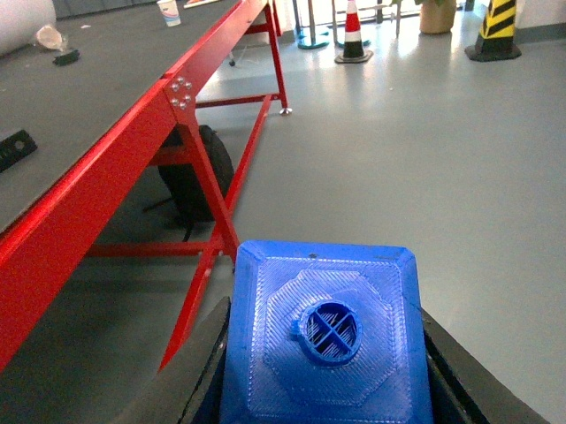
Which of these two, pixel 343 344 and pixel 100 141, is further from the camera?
pixel 100 141

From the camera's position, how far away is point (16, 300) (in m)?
0.476

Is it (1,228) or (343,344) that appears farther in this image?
(1,228)

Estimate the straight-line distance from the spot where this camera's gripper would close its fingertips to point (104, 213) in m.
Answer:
0.654

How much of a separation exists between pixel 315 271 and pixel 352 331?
0.049 ft

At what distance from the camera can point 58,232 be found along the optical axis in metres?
0.548

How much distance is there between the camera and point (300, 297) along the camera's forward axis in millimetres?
77

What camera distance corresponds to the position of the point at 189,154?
1066 mm

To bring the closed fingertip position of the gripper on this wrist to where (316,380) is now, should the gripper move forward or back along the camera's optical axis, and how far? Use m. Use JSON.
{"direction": "back", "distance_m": 0.029}

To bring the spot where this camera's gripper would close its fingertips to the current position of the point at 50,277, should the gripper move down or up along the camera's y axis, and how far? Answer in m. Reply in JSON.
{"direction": "down", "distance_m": 0.063}

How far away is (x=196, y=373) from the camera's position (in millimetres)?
65

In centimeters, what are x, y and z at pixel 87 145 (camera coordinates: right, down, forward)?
(-38.2, -14.2, 66.4)

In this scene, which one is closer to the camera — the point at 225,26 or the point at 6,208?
the point at 6,208

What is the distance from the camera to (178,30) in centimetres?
132.7

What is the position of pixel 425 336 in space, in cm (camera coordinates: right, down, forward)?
(3.0, 2.6, 7.9)

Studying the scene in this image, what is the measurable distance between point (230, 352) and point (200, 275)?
128.9 centimetres

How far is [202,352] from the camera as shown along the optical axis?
2.63 inches

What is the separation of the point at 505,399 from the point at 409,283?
27 millimetres

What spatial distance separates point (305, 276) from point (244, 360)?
0.021 metres

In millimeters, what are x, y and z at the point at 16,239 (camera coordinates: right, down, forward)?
(-372, 26, 481)

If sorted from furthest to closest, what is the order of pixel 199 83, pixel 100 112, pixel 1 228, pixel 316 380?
pixel 199 83
pixel 100 112
pixel 1 228
pixel 316 380

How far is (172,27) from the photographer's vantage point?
4.510ft

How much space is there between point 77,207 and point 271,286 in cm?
61.8

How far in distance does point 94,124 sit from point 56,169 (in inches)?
6.61

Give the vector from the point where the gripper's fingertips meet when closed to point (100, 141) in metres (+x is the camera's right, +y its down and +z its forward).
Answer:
(-0.379, -0.177, 0.590)

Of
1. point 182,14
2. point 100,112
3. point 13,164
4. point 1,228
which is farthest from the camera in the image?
point 182,14

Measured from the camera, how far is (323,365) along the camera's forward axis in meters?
0.072
